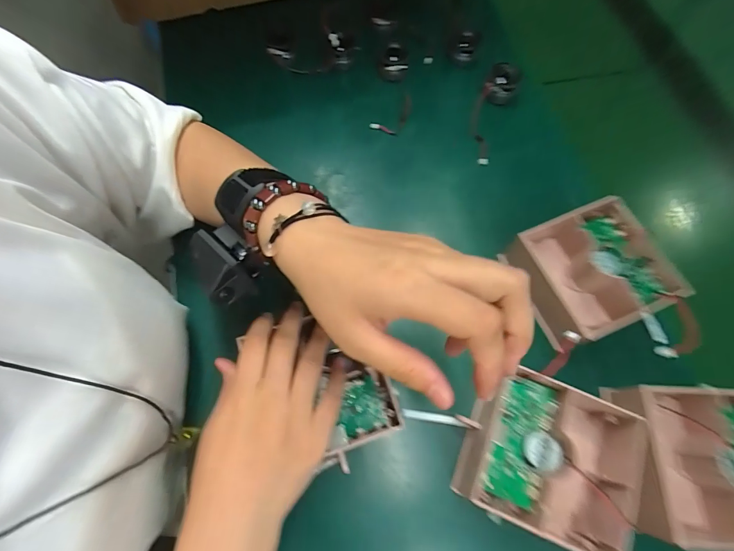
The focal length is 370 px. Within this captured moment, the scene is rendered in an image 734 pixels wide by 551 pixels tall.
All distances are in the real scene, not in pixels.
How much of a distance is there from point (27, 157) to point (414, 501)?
0.653 m

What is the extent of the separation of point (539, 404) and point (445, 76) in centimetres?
36.4

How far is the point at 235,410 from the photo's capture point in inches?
9.29

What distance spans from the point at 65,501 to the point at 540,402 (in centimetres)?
29.4

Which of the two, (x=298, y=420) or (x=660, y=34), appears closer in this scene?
(x=298, y=420)

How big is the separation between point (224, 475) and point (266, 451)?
1.02 inches

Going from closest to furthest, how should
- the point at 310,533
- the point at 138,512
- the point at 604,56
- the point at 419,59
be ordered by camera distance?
1. the point at 138,512
2. the point at 419,59
3. the point at 310,533
4. the point at 604,56

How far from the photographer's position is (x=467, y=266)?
0.553ft

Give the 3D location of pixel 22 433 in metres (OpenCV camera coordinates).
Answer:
(-0.150, 0.069, 0.159)

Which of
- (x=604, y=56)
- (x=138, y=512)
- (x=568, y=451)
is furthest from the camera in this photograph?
(x=604, y=56)

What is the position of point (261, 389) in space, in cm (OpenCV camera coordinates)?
(-7.0, 7.5, 24.1)

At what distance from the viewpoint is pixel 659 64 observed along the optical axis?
2.152ft

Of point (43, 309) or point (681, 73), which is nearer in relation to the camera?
point (43, 309)

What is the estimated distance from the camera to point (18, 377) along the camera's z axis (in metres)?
0.159

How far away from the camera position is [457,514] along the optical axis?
1.879 ft

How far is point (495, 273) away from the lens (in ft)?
0.543

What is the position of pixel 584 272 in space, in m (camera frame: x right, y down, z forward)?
(0.188, -0.002, 0.316)

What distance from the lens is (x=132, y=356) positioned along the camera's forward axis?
0.209 m

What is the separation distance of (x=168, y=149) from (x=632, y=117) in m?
0.884

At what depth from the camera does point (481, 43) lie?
1.358 ft

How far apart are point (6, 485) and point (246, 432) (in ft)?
0.350

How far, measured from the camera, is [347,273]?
177mm

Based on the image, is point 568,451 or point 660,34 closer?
point 568,451
